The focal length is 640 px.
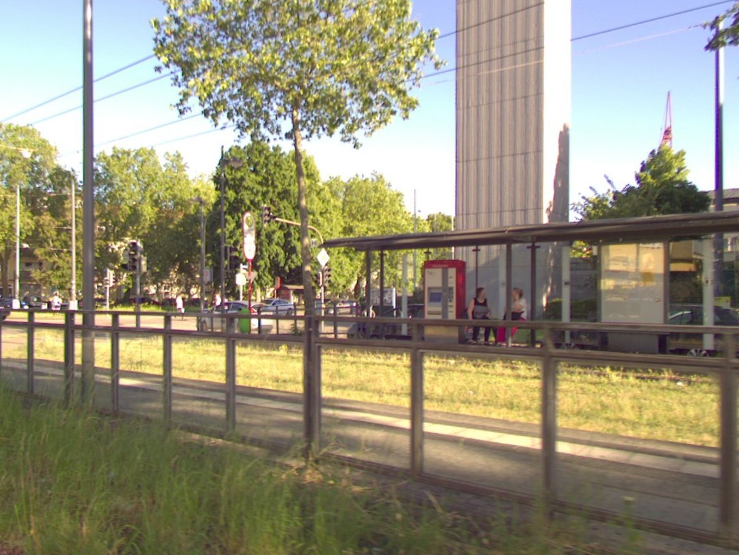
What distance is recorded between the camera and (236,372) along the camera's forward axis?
11575 mm

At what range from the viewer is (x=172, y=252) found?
66.2 meters

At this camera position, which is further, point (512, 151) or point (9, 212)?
point (9, 212)

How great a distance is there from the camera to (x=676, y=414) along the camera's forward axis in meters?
7.95

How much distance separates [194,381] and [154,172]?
6752cm

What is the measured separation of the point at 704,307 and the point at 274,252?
156ft

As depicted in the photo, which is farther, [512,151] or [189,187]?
[189,187]

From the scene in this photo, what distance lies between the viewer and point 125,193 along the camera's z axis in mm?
67641

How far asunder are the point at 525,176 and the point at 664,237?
23.3 metres

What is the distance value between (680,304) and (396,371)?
5754 millimetres

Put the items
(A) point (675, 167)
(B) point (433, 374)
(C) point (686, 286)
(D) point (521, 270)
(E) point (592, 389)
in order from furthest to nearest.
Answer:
(A) point (675, 167) → (D) point (521, 270) → (C) point (686, 286) → (B) point (433, 374) → (E) point (592, 389)

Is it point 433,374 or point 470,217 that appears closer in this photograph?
point 433,374

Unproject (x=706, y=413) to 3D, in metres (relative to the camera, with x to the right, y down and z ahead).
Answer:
(3.82, 1.52, 7.90)

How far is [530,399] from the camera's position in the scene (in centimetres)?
884

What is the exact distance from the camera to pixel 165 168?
241ft

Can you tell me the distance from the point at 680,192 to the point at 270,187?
3745cm

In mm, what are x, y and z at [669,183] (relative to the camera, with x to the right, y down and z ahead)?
(27327, -8355, 63489)

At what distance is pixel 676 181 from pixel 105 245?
5715 cm

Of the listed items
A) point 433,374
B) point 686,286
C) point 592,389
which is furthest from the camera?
point 686,286

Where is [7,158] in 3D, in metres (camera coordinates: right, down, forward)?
(-41.79, -13.38, 68.56)

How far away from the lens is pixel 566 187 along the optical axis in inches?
1554

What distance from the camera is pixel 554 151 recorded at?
37630 mm

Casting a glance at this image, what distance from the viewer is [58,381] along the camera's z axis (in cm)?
784
